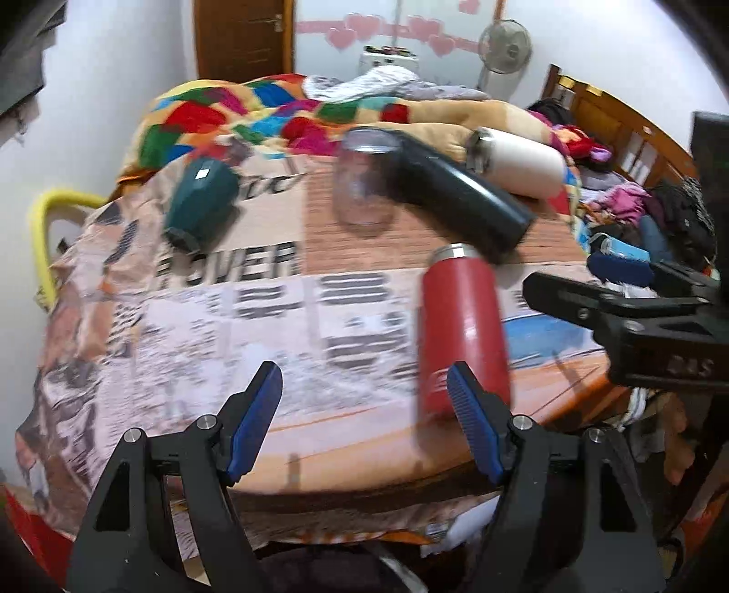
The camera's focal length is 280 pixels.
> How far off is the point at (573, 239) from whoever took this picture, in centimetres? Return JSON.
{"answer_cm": 30.7}
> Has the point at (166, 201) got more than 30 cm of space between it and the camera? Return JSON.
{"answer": true}
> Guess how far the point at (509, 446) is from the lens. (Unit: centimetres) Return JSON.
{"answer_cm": 6.3}
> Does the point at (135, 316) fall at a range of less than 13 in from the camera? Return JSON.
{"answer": true}
